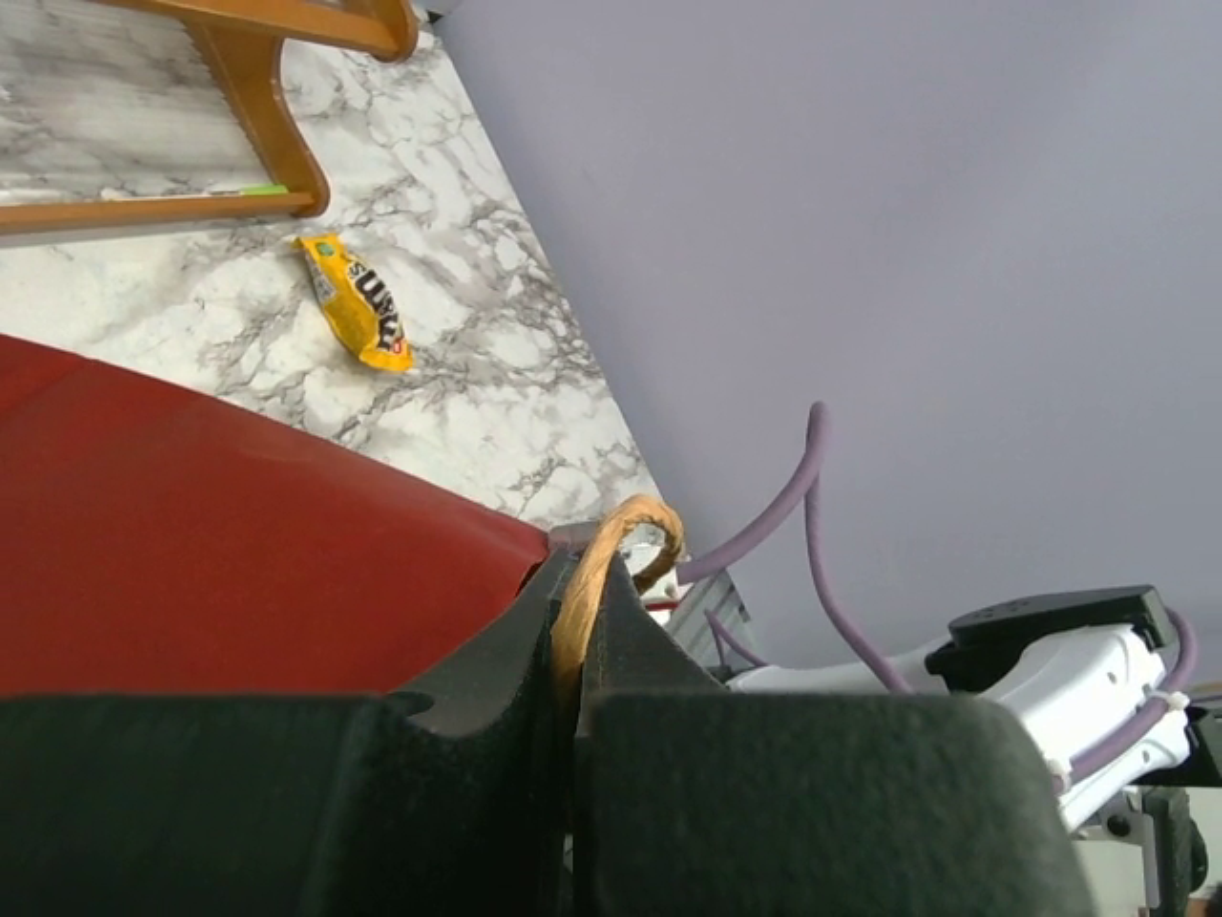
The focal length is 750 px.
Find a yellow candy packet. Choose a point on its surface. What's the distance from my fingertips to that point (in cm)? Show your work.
Where the fingertips would meet: pixel (581, 561), depth ≈ 14.9 cm
Yellow candy packet: pixel (354, 297), depth ≈ 56.1 cm
Forward = object depth - fingertip depth = 56.1 - 14.9 = 41.2 cm
Right of the fingertips ≈ -19.1 cm
Down from the fingertips ≈ -14.7 cm
Total distance = √(forward² + right² + down²) = √(41.2² + (-19.1)² + (-14.7)²) = 47.7 cm
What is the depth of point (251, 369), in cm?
50.5
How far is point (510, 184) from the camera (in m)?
0.87
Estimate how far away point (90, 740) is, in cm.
3.2
